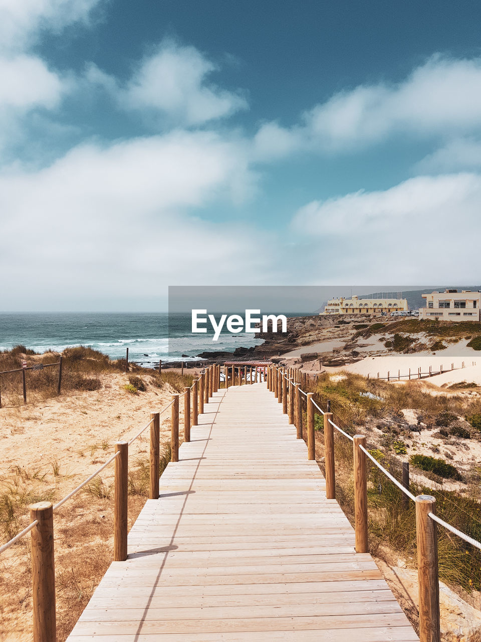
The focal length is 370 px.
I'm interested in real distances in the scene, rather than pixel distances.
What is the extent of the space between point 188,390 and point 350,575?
16.9ft

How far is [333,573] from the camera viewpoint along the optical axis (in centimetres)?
353

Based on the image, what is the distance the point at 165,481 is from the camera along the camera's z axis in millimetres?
5922

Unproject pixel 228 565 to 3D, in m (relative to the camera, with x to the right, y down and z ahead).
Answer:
(-0.12, 2.42, 3.67)

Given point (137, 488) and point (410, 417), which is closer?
point (137, 488)

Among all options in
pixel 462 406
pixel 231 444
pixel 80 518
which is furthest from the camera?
pixel 462 406

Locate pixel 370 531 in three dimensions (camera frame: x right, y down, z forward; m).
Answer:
(1.75, 2.85, 5.01)

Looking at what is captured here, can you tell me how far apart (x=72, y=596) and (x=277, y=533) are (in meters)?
2.22

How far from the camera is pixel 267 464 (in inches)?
264

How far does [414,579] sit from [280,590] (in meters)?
1.76

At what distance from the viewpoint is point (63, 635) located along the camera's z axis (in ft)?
10.8

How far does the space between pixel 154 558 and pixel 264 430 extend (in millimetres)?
5508

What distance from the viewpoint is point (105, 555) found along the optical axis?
4.57 meters

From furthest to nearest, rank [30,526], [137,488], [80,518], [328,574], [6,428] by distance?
[6,428] → [137,488] → [80,518] → [328,574] → [30,526]

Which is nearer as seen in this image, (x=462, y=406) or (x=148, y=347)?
(x=462, y=406)

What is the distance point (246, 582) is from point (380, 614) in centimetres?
115

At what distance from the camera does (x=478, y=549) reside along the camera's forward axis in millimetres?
4895

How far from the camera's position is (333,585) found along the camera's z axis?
3344 mm

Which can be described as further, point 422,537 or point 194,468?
point 194,468

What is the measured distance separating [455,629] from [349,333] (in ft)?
235

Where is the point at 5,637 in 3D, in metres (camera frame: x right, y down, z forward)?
(-2.11, 2.84, 3.32)

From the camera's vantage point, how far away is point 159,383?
18.8 metres

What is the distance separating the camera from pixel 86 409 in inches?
518
